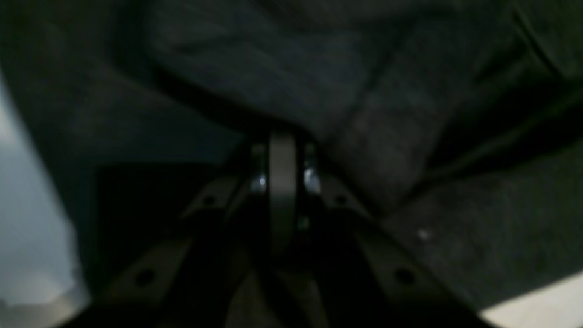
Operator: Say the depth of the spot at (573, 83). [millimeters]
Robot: 155 mm
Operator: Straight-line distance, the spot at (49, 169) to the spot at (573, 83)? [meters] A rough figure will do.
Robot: 0.23 m
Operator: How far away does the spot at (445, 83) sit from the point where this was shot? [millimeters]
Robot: 144 mm
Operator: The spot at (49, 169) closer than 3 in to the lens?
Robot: no
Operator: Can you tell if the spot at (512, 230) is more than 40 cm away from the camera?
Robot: no
